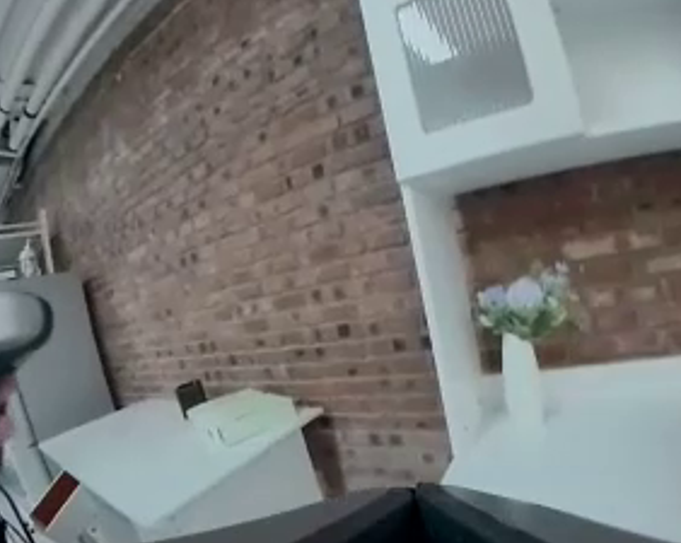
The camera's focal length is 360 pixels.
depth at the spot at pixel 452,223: 77.0 cm
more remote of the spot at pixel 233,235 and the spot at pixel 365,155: The spot at pixel 233,235
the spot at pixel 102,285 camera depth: 193.0 cm
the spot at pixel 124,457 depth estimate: 103.6 cm
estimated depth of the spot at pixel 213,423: 98.0 cm
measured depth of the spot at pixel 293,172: 110.5 cm
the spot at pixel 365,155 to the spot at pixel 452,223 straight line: 33.5 cm
